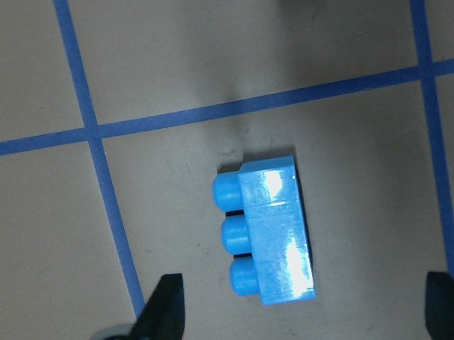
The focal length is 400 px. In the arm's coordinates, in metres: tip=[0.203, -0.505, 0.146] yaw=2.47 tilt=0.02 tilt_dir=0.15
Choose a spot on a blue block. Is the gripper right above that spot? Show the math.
Blue block: pixel (269, 237)
Going straight down, the gripper lands at: (298, 206)
Error right in the picture ~ -0.019 m
Error up in the picture ~ -0.021 m
Picture right, in the arm's axes = (cos(yaw), sin(yaw)) = (cos(2.47), sin(2.47)) = (-0.783, 0.622)
Picture up, in the arm's axes = (-sin(yaw), cos(yaw)) = (-0.622, -0.783)
Move = error right * picture right + error up * picture up = -0.019 * (-0.783, 0.622) + (-0.021) * (-0.622, -0.783) = (0.028, 0.005) m
Goal = tip + move = (0.203, -0.505) + (0.028, 0.005) = (0.231, -0.500) m
Distance to move = sqrt(0.028**2 + 0.005**2) = 0.028 m
Lined up (within 0.02 m)? 0.028 >= 0.02, so no
